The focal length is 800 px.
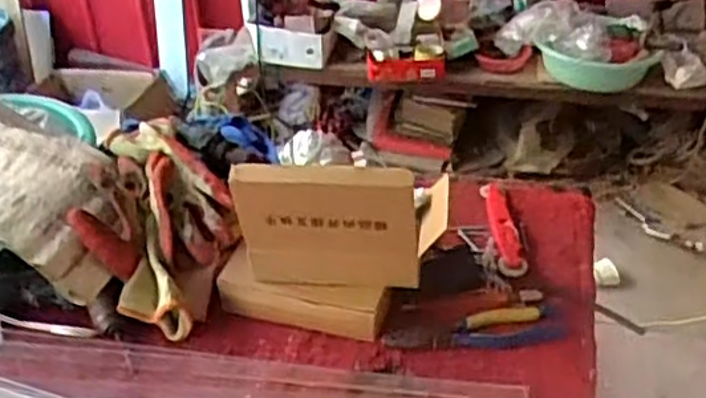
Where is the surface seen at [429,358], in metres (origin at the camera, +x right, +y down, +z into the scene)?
(0.082, 0.171, 0.853)

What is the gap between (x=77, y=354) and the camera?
88.0cm

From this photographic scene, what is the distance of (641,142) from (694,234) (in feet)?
1.540

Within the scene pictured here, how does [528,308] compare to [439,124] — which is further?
[439,124]

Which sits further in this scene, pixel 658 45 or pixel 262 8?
pixel 262 8

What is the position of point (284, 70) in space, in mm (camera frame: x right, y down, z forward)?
(-248, -466, 2918)

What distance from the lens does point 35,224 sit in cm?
90.0

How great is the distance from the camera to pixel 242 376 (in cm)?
84.4

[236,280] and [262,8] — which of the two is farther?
[262,8]

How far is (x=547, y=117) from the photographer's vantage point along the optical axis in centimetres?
273.5

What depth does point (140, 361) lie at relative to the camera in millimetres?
866

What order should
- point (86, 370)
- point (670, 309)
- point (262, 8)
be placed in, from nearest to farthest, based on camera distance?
1. point (86, 370)
2. point (670, 309)
3. point (262, 8)

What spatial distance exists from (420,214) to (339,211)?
0.146m

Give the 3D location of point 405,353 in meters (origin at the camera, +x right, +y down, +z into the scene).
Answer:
(0.057, 0.167, 0.862)

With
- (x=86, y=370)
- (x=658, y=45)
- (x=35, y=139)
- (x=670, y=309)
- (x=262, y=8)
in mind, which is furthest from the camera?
(x=262, y=8)

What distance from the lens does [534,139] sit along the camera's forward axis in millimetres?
2809

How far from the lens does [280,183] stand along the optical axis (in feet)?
2.644

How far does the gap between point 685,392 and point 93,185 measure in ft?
4.959

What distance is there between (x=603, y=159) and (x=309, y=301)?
85.22 inches

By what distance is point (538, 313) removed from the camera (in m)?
0.887

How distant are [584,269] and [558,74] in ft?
5.900

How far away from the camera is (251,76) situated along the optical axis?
2.899 m

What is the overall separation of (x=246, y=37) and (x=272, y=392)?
2.247 m
